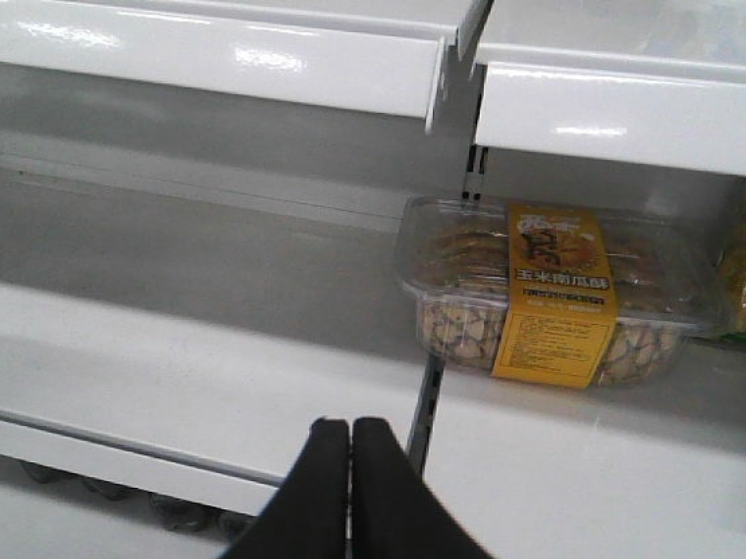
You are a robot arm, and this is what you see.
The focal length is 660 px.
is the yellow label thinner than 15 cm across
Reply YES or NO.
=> YES.
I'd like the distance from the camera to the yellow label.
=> Depth: 46.7 cm.
